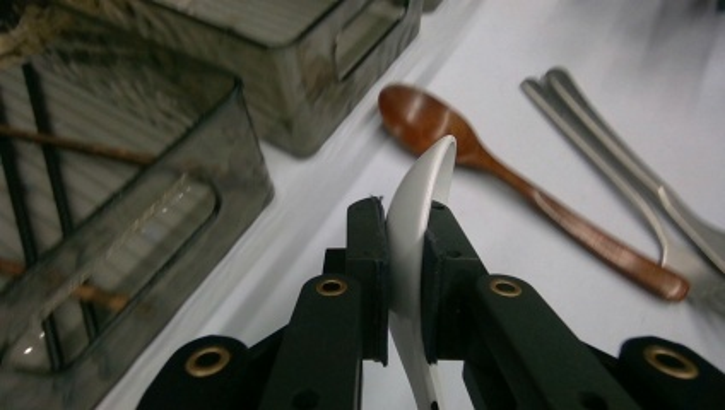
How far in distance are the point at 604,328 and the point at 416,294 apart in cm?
13.0

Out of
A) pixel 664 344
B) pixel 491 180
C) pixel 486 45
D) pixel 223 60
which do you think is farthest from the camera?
pixel 486 45

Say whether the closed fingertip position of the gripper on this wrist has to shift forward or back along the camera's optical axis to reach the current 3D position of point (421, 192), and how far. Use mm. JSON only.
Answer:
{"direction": "back", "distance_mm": 17}

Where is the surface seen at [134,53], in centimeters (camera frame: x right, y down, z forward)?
(-11.0, -7.3, 17.8)

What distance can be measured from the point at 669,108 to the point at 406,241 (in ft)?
0.804

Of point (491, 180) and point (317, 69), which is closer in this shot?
point (317, 69)

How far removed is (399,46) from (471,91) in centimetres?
6.0

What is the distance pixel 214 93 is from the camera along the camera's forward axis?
0.541ft

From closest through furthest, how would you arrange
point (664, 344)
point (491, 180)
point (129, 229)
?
point (664, 344) < point (129, 229) < point (491, 180)

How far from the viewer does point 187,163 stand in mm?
137

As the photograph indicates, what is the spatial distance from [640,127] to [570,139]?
0.160 feet

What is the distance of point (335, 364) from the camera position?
5.3 cm

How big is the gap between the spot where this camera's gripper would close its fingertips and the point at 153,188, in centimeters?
8.5

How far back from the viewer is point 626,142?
22.2cm

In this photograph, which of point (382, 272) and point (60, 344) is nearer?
point (382, 272)

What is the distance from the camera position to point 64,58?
9.49 inches

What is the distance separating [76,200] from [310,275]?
5.57 inches

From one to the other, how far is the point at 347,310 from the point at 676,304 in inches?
7.27

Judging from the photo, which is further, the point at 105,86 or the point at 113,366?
the point at 105,86

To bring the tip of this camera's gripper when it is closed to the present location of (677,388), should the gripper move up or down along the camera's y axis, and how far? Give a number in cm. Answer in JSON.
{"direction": "down", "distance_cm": 1.7}

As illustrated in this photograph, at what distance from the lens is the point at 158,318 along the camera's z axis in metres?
0.164

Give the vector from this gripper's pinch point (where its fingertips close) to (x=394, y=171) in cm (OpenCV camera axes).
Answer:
(0.9, -2.7, 10.1)

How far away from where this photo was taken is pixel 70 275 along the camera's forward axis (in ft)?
0.378

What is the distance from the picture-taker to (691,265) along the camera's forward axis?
0.178m

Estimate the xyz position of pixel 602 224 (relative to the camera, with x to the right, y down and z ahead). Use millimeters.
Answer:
(126, 10, 194)

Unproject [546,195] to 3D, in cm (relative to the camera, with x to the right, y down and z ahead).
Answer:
(9.5, -0.5, 19.2)

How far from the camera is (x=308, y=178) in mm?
213
